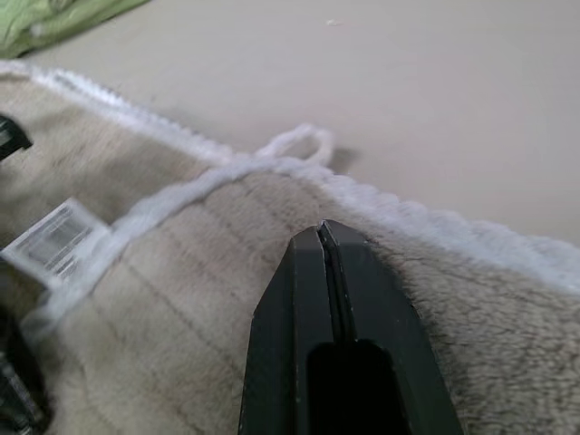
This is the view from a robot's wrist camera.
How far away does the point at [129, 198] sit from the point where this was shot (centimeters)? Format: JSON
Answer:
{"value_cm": 12.8}
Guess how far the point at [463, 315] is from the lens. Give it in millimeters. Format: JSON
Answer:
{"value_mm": 74}
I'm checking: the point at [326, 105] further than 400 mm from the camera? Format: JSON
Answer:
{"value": false}
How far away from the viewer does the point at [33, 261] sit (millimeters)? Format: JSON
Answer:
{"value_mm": 105}
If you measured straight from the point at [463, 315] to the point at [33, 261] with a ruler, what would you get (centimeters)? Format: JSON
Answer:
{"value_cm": 11.7}
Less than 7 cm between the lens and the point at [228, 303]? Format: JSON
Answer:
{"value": false}
